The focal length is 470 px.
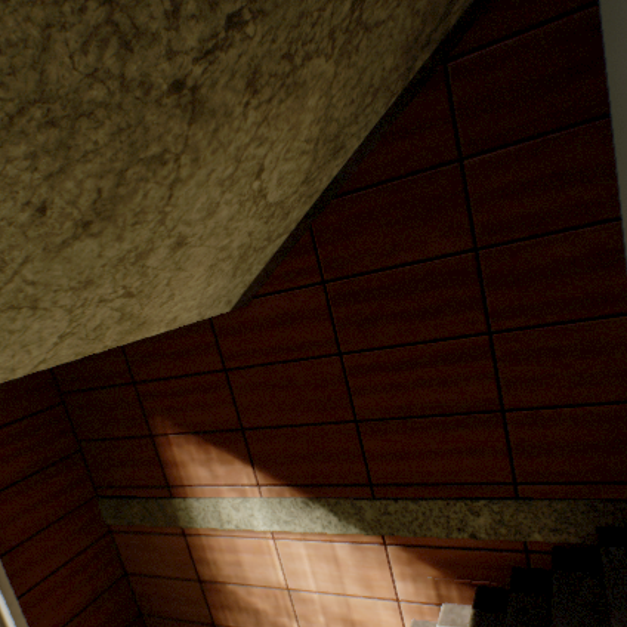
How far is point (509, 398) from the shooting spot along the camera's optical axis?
2797mm

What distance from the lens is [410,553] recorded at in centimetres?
331

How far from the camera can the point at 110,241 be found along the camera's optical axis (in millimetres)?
1770

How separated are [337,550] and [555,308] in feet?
8.04

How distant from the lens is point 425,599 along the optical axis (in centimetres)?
332

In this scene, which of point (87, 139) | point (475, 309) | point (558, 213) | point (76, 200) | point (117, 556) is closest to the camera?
point (87, 139)

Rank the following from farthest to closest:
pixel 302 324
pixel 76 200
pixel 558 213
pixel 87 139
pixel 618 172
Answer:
pixel 302 324, pixel 558 213, pixel 618 172, pixel 76 200, pixel 87 139

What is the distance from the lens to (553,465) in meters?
2.75

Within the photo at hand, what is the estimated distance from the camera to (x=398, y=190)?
288 centimetres

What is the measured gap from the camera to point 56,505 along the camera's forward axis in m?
4.38

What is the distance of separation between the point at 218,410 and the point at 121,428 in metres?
1.16

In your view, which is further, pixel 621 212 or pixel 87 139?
pixel 621 212

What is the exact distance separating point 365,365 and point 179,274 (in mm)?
1409

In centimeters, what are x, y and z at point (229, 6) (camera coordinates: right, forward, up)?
(-22, 136, 81)

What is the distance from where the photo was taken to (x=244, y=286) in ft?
10.3

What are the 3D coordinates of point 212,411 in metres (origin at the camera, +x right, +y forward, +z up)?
(-0.82, 3.87, -0.82)

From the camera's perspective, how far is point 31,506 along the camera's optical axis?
165 inches

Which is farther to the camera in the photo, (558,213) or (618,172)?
(558,213)

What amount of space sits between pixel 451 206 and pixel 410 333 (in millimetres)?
803

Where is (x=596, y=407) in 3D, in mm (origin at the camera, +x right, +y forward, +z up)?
(1634, 2589, -544)

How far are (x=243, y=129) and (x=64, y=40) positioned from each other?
77 cm

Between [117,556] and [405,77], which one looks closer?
[405,77]

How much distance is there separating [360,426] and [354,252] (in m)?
1.22
